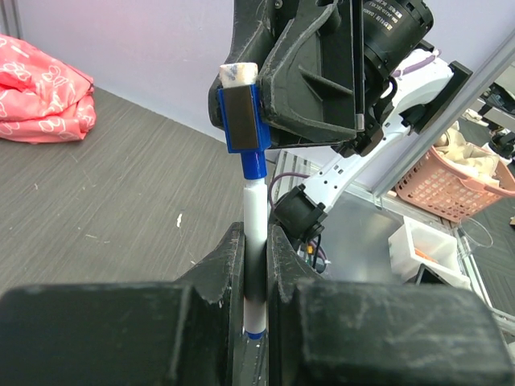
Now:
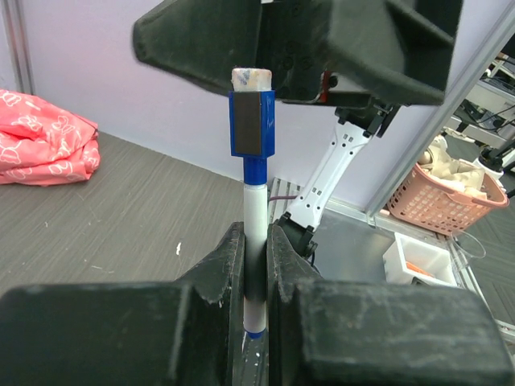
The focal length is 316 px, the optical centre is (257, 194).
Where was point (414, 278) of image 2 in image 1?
[421, 265]
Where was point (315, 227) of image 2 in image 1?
[326, 206]
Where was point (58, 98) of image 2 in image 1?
[49, 45]
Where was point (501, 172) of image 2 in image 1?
[510, 159]
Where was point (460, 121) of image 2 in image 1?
[484, 103]
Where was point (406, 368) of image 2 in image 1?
on the gripper
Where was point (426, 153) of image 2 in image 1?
[443, 135]
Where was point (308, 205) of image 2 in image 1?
[326, 182]
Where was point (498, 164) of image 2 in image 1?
[508, 150]
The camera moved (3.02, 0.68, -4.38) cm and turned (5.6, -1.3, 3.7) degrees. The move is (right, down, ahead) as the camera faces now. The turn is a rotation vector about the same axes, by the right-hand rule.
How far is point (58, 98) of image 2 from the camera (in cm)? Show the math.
Same point in image 1: (49, 45)
Lens distortion: small
Without the rotation = (49, 45) rotated by (-5.6, 1.3, -3.7) degrees = (59, 96)
Shift in y = 96 - 98 = -2 px, too small to triangulate
Depth ≈ 85.8 cm
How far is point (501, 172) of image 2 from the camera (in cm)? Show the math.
Same point in image 1: (510, 159)
Lens distortion: small
Without the rotation = (510, 159) rotated by (-5.6, 1.3, -3.7) degrees = (518, 173)
Shift in x = 518 - 501 = 17 px
Pixels from centre = 518 - 257 = 261 px
Depth = (focal length * move right - pixels from centre * move ahead) / shift = (316 * 3.02 - 261 * (-4.38)) / 17 = (954.32 - (-1143.18)) / 17 = 2097.5 / 17 = 123.4 cm
